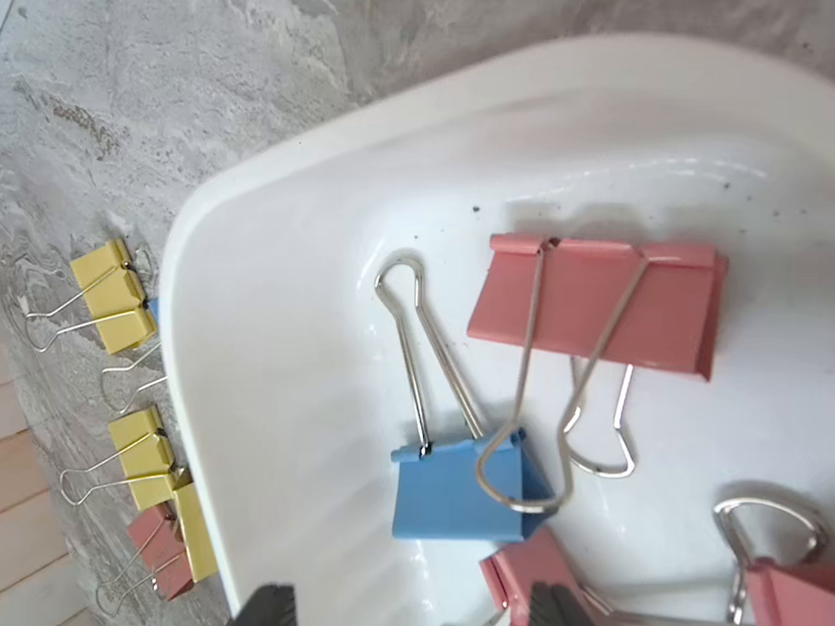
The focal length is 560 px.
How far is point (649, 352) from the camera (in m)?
0.109
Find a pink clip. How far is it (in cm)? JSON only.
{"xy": [662, 334], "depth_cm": 10.9}
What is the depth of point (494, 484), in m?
0.153
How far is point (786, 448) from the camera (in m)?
0.117
